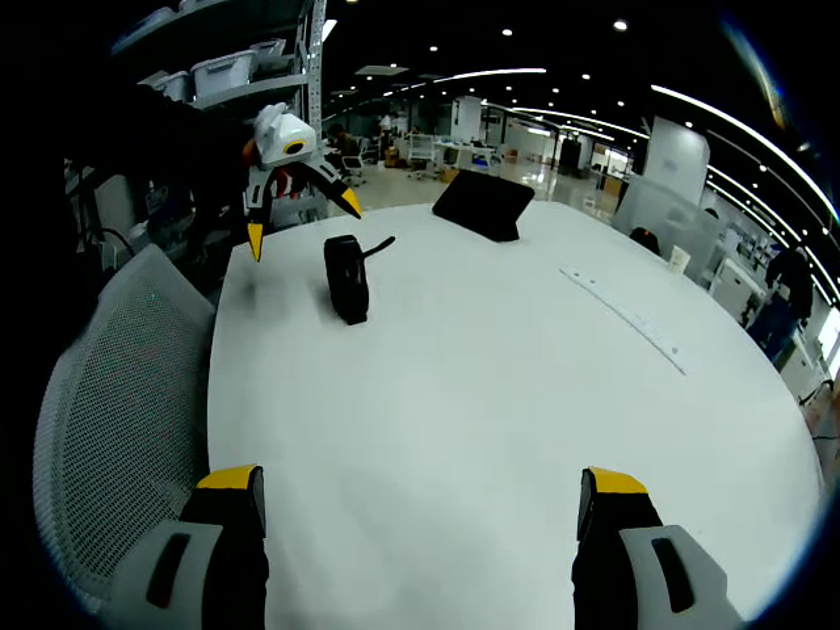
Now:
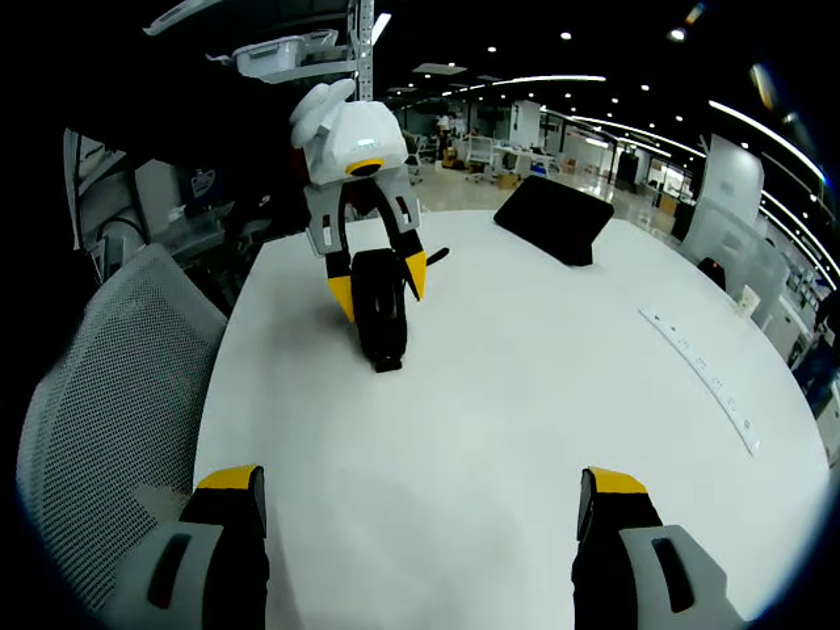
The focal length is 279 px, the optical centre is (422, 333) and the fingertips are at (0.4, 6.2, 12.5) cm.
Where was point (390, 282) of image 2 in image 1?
[355, 258]
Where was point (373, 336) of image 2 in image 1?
[345, 304]
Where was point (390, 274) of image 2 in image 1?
[355, 255]
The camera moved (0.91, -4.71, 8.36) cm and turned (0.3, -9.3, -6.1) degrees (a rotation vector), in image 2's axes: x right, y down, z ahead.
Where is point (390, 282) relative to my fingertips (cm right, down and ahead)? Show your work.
In image 1: (355, 258)
Lens distortion: too large to triangulate
Depth by eye ≈ 22.9 cm
Right of the camera = (x − centre x) × depth ÷ focal length = (390 − 422) × 22.9 ÷ 279 = -2.6 cm
Down from the camera = (y − centre y) × depth ÷ focal length = (282 − 333) × 22.9 ÷ 279 = -4.2 cm
From the fingertips = (right, down, depth) − fingertips = (-2.6, -4.2, 22.9) − (0.4, 6.2, 12.5) = (-3.0, -10.4, 10.4) cm
Between the fingers? no
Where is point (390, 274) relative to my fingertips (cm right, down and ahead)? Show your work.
In image 1: (355, 255)
Lens distortion: too large to triangulate
Depth by eye ≈ 23.0 cm
Right of the camera = (x − centre x) × depth ÷ focal length = (390 − 422) × 23.0 ÷ 279 = -2.6 cm
Down from the camera = (y − centre y) × depth ÷ focal length = (274 − 333) × 23.0 ÷ 279 = -4.9 cm
From the fingertips = (right, down, depth) − fingertips = (-2.6, -4.9, 23.0) − (0.4, 6.2, 12.5) = (-3.0, -11.1, 10.5) cm
Between the fingers? no
